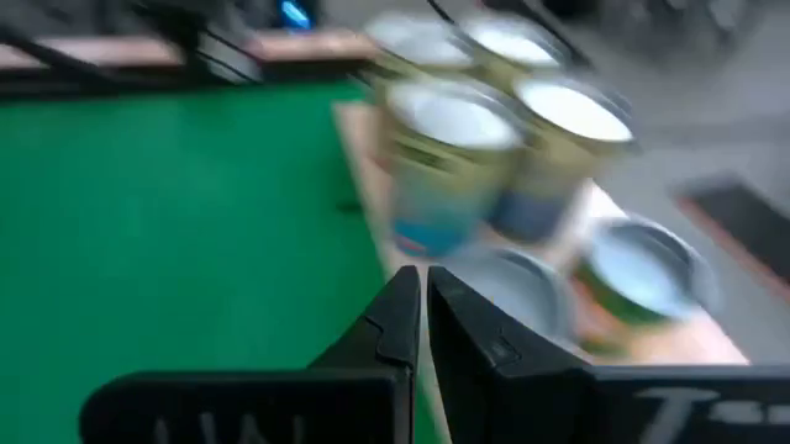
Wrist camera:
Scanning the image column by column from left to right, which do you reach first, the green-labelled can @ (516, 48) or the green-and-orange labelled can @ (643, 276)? the green-labelled can
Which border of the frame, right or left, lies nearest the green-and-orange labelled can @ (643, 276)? right
